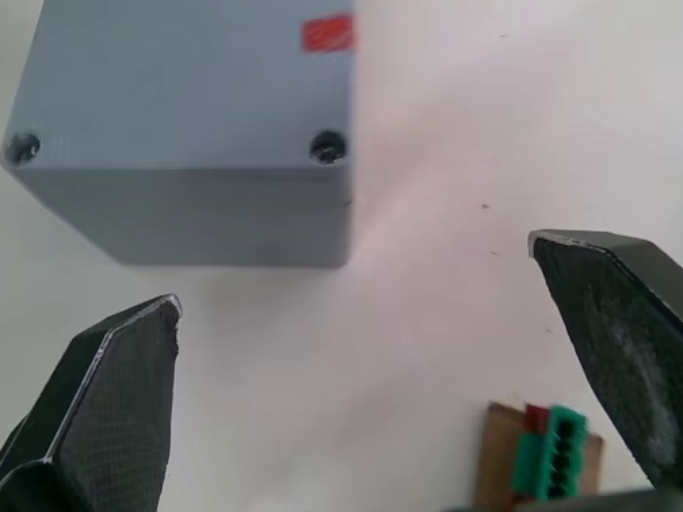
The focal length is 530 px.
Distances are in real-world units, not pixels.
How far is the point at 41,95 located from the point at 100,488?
0.236 feet

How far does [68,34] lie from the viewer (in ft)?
0.326

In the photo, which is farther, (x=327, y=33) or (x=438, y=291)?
(x=438, y=291)

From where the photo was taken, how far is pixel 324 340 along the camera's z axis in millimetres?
134

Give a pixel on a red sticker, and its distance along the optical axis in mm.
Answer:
[328,35], 100 mm

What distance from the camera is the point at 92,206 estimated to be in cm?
10.7

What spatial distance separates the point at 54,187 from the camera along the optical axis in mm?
99

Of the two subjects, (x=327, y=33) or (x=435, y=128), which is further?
(x=435, y=128)

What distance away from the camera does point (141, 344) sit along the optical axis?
0.282ft

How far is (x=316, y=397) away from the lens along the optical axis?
12.8cm

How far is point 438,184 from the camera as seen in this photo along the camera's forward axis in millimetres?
151

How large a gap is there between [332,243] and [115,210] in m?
0.048

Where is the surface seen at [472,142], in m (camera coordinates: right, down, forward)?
(0.038, -0.033, 0.156)

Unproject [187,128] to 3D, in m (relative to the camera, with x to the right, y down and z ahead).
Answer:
(-0.028, -0.023, 0.095)

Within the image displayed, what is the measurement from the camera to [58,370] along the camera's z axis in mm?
69

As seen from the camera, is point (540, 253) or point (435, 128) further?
point (435, 128)
